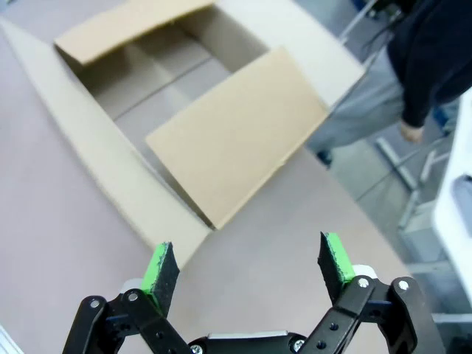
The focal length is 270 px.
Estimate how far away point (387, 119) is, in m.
0.829
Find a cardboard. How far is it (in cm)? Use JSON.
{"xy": [226, 143], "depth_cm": 29.5}
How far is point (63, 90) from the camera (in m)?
0.262
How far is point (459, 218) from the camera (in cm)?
59.6
